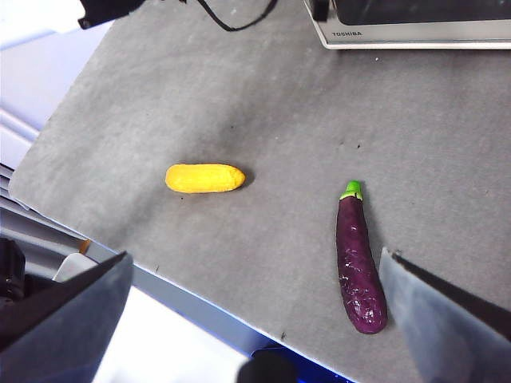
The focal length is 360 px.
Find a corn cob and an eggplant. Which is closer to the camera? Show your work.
Corn cob: at (204, 178), depth ≈ 50.1 cm
Eggplant: at (360, 258), depth ≈ 36.0 cm
Comparison: 36.0 < 50.1
Closer: eggplant
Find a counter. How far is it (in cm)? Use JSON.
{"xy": [264, 103], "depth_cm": 56.3}
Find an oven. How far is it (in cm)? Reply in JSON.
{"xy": [412, 22], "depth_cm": 42.0}
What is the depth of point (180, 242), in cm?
52.3
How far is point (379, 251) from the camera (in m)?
0.39
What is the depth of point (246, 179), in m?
0.52
